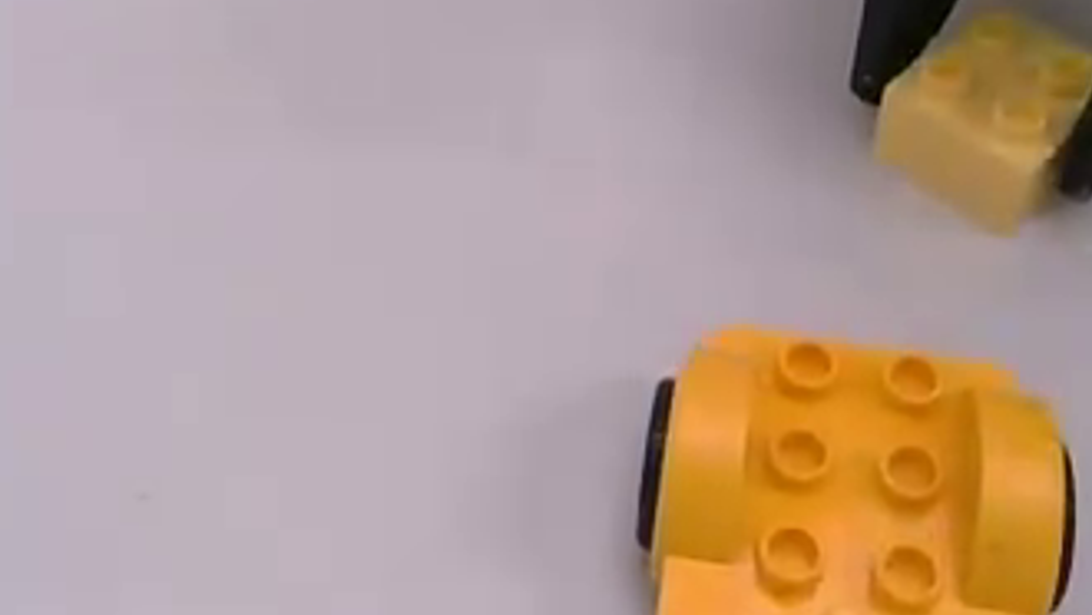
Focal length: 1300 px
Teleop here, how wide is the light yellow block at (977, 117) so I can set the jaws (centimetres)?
3.1 cm

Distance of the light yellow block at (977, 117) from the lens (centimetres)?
23.9 cm

